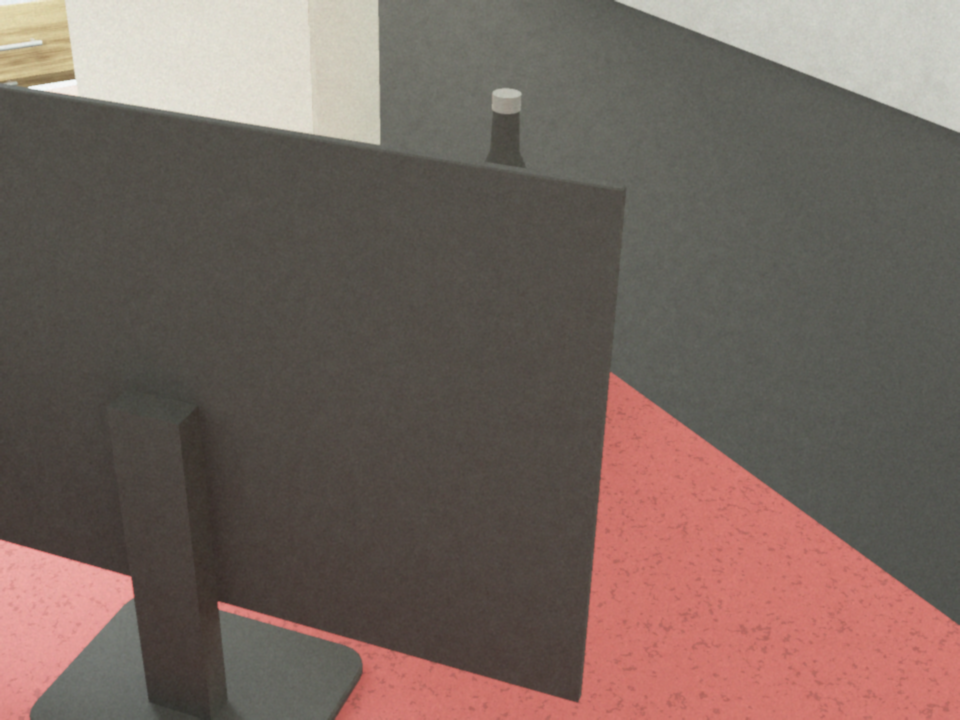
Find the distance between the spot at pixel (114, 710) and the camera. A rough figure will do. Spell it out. One hundred centimetres.
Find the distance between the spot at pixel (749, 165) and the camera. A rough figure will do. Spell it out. Four hundred ten centimetres.
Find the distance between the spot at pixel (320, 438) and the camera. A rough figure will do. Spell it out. Eighty-five centimetres.
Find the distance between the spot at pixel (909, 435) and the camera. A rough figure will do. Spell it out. Two hundred seventy-nine centimetres.
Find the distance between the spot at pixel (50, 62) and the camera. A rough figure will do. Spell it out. Two hundred seventy-two centimetres.
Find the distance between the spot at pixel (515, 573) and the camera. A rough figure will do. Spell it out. Eighty-five centimetres.
